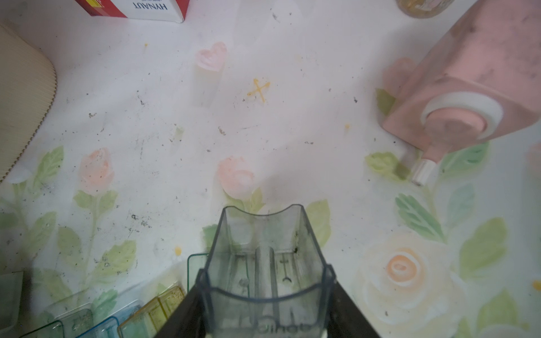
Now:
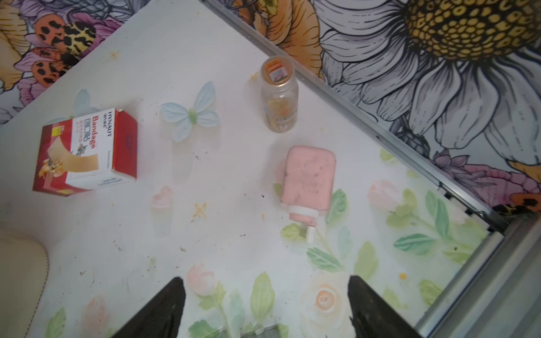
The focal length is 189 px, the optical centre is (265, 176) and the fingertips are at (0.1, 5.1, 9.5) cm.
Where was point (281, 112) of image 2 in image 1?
out of view
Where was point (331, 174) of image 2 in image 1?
out of view
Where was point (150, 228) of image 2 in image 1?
[187, 90]
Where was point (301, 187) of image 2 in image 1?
[503, 58]
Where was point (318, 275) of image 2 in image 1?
[402, 233]
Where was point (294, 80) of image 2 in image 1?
out of view
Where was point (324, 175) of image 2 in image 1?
out of view
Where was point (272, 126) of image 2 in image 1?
[407, 2]
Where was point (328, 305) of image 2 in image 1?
[404, 277]
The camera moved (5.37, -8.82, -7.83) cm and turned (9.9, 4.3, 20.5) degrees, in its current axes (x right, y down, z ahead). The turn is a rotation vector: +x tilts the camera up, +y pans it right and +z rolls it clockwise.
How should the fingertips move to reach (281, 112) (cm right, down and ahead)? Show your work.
Same point in image 1: out of view, so can't triangulate
Estimated depth ≈ 25.4 cm
Right of the camera ≈ 2.1 cm
Down from the camera ≈ -8.0 cm
Offset = (right, down, depth) - fingertips = (2.1, -8.0, 25.4) - (0.1, 5.1, 9.5) = (2.0, -13.1, 15.9) cm
Is that point where the fingertips would close? no
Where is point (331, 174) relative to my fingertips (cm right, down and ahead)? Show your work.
Same point in image 1: out of view, so can't triangulate
Estimated depth ≈ 20.0 cm
Right of the camera = (x - centre x) * depth / focal length = (331 - 265) * 20.0 / 189 = 7.0 cm
Down from the camera = (y - centre y) * depth / focal length = (174 - 176) * 20.0 / 189 = -0.2 cm
Offset = (right, down, depth) - fingertips = (7.0, -0.2, 20.0) - (0.1, 5.1, 9.5) = (6.9, -5.3, 10.5) cm
Is that point where the fingertips would close? no
